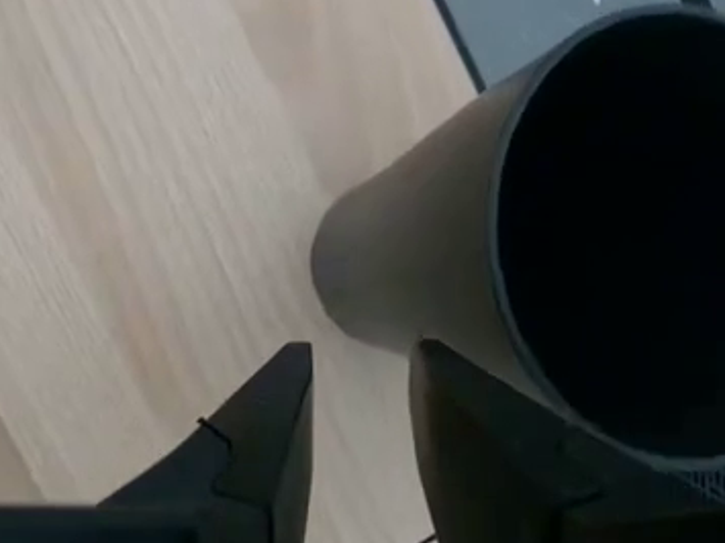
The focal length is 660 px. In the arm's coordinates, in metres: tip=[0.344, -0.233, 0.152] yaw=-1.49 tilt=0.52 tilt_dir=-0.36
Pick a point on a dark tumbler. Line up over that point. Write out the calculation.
Dark tumbler: at (693, 150)
Where the gripper would land: (248, 344)
Offset right in the image ~ 0.071 m
Offset up in the image ~ 0.040 m
Image right, in the arm's axes = (cos(yaw), sin(yaw)) = (cos(-1.49), sin(-1.49)) = (0.081, -0.997)
Image up, in the arm's axes = (-sin(yaw), cos(yaw)) = (0.997, 0.081)
Move = offset right * image right + offset up * image up = 0.071 * (0.081, -0.997) + 0.040 * (0.997, 0.081) = (0.046, -0.068) m
New position = tip + move = (0.344, -0.233) + (0.046, -0.068) = (0.390, -0.301) m
Distance to move = sqrt(0.046**2 + (-0.068)**2) = 0.082 m
Lined up before the move (within 0.02 m)? 0.082 >= 0.02, so no
